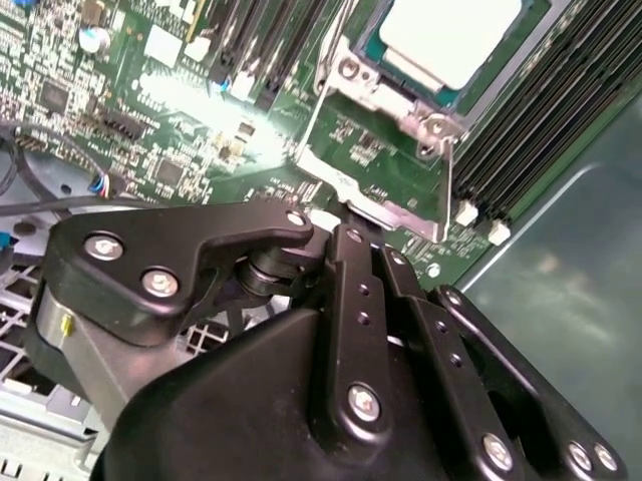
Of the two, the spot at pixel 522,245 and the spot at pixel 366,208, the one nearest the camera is the spot at pixel 366,208.
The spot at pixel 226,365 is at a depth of 66 millimetres.
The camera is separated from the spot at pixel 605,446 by 84 millimetres.
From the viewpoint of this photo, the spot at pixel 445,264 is 220 millimetres away.
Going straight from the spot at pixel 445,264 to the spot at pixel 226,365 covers 176 millimetres.
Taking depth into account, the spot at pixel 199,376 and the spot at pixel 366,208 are 102 millimetres apart.
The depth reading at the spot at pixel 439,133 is 177 millimetres.
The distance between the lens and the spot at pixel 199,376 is 62 millimetres.
